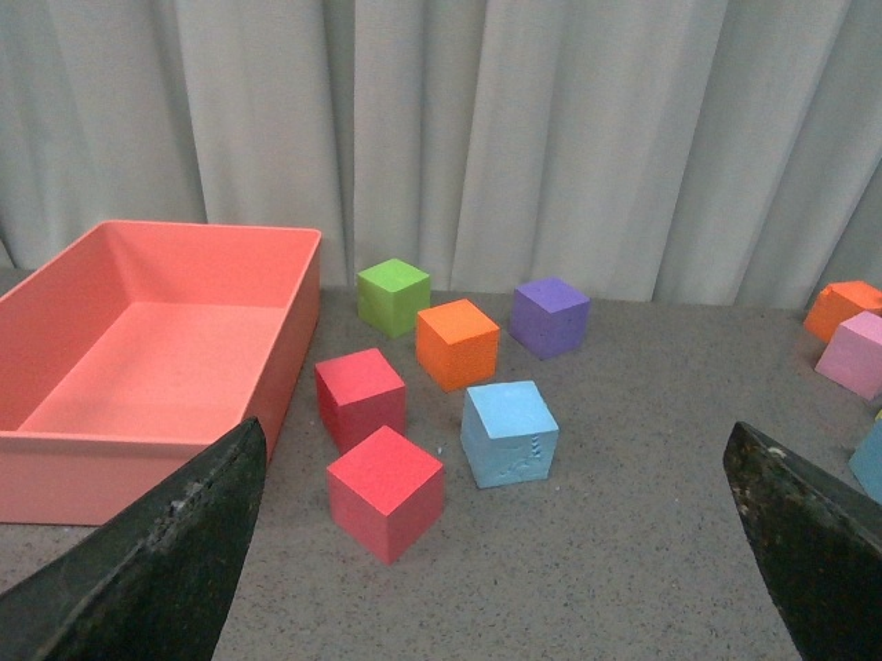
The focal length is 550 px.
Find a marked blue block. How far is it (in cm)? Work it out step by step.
Location: (509, 435)
Opposite edges: (503, 383), (516, 483)
Span in pixels = sqrt((516 - 503)^2 + (483 - 383)^2) = 101 px
True span: about 8.3 cm
Distance from the camera = focal length * true span / span in pixels = 550 * 8.3 / 101 = 45.2 cm
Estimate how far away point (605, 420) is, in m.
0.53
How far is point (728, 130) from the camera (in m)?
0.62
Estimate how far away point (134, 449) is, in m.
0.34
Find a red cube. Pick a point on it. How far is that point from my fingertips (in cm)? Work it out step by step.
Where the fingertips would meet: pixel (496, 438), depth: about 10.2 cm
Red cube: pixel (386, 490), depth: about 37.1 cm
Forward = object depth - fingertip depth = 37.1 - 10.2 = 26.9 cm
Right of the fingertips: about -4.6 cm
Down from the fingertips: about 8.4 cm
Distance = sqrt(forward^2 + right^2 + down^2) = sqrt(26.9^2 + (-4.6)^2 + 8.4^2) = 28.6 cm
